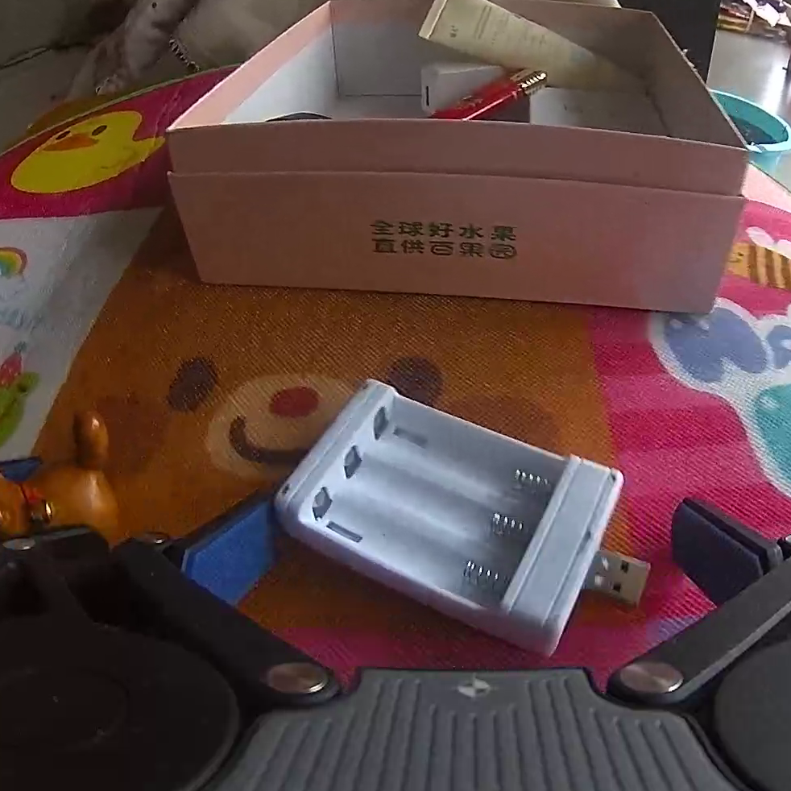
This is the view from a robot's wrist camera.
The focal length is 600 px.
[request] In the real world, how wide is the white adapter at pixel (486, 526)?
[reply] about 4.3 centimetres
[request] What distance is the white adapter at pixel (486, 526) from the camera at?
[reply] about 13.0 centimetres
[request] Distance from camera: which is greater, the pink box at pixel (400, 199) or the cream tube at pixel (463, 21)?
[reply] the cream tube
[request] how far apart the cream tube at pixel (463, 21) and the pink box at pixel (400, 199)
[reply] about 17.4 centimetres
